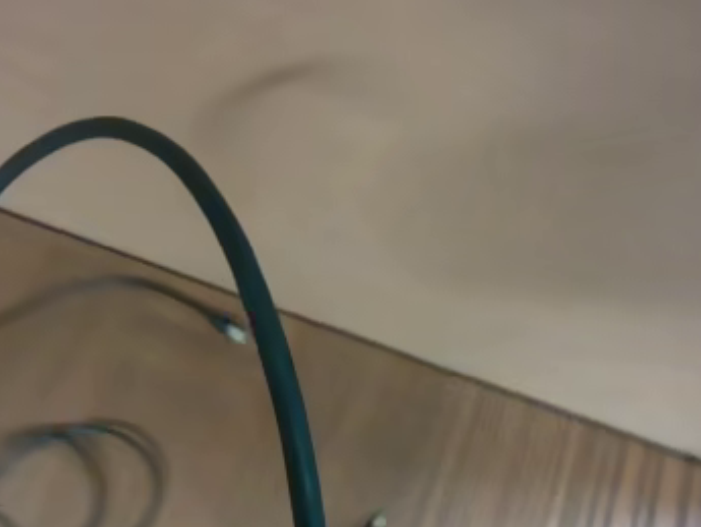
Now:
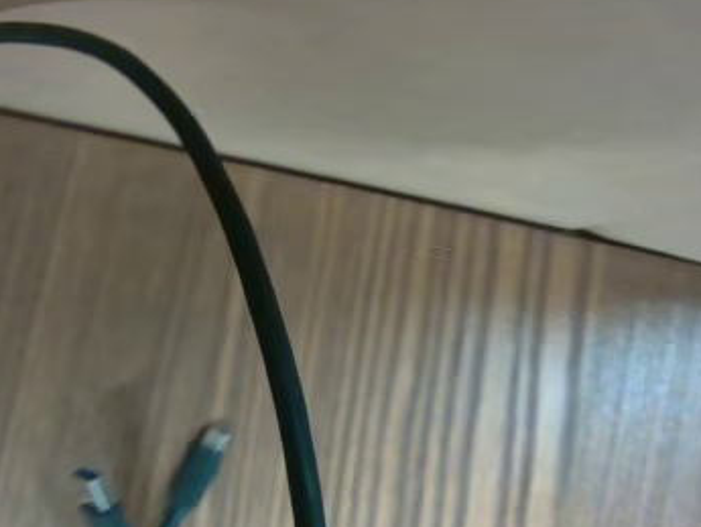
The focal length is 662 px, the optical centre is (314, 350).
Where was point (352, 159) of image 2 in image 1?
[535, 386]
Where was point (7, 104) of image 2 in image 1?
[343, 330]
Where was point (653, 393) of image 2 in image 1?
out of view
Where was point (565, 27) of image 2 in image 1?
[649, 338]
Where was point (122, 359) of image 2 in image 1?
[378, 480]
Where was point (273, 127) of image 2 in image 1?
[492, 362]
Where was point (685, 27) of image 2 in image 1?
out of view
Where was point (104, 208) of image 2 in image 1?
[383, 392]
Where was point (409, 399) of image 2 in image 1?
out of view
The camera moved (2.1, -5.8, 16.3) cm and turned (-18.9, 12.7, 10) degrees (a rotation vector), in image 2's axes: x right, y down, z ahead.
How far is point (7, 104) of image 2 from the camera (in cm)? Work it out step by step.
Match in image 1: (343, 330)
Lens distortion: small
Corrected for the turn = (343, 330) rotated by (18.9, -12.7, -10) degrees = (166, 107)
Disparity in x = 166 - 7 = 159 px
Pixels from centre = 166 - 314 = -148 px
Depth = (focal length × move right - pixels from centre × move ahead) / disparity = (662 × 2.1 - (-148) × 16.3) / 159 = (1390.2 - (-2412.4)) / 159 = 3802.6 / 159 = 23.9 cm
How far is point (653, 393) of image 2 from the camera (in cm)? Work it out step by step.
Match in image 1: out of view, so can't triangulate
Depth by eye ≈ 27.9 cm
